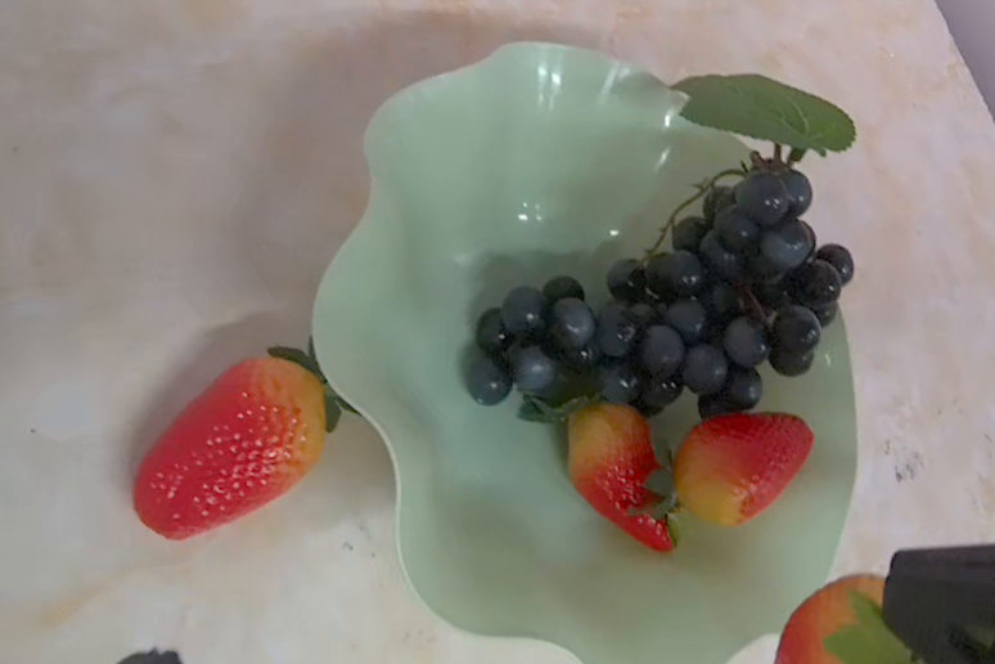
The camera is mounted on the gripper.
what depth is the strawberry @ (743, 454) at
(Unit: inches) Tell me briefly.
In this image, the depth of the strawberry @ (743, 454) is roughly 12.8 in.
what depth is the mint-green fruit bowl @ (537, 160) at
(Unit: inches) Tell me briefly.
In this image, the depth of the mint-green fruit bowl @ (537, 160) is roughly 14.4 in.
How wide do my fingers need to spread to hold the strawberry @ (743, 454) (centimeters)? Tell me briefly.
The real-world width of the strawberry @ (743, 454) is close to 4.8 cm.
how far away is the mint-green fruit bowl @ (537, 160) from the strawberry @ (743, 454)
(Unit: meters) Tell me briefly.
distance from the strawberry @ (743, 454) to the mint-green fruit bowl @ (537, 160) is roughly 0.139 m
